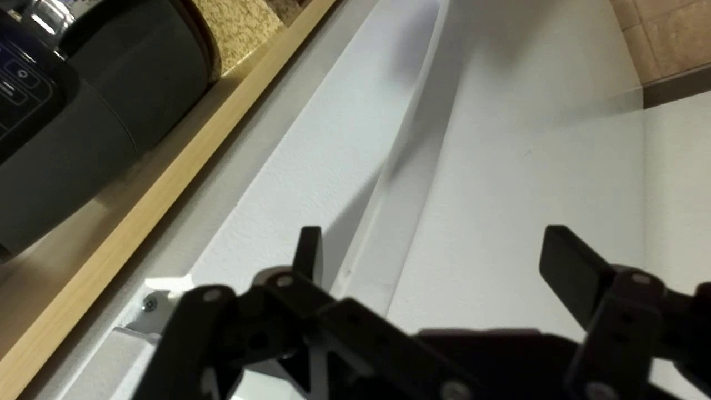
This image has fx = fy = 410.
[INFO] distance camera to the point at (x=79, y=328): 24.7cm
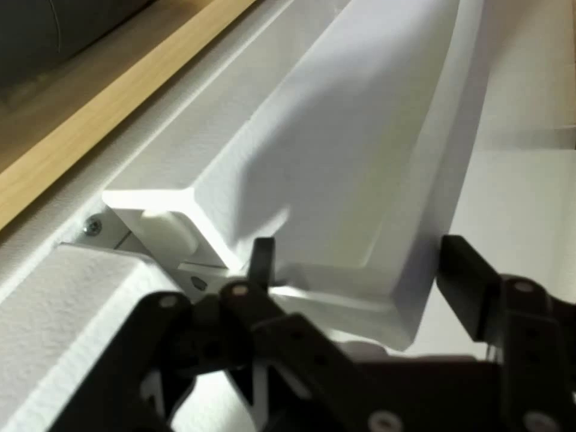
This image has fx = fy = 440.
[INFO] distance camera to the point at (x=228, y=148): 17.2cm
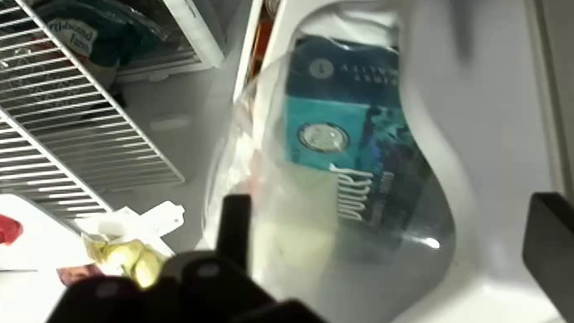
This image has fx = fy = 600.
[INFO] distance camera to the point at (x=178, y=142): 115.5cm
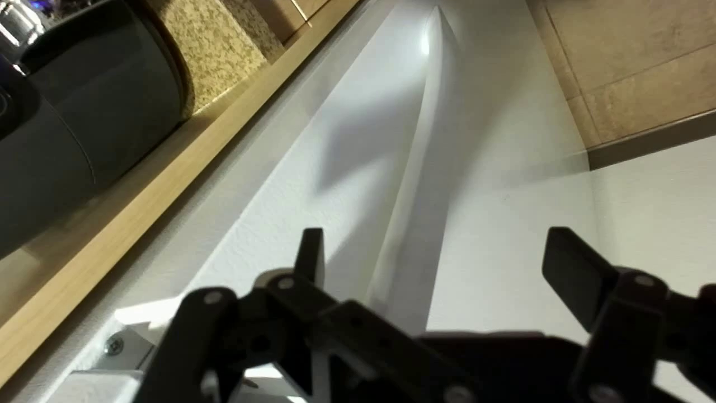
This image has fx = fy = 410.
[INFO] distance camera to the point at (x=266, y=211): 19.6cm
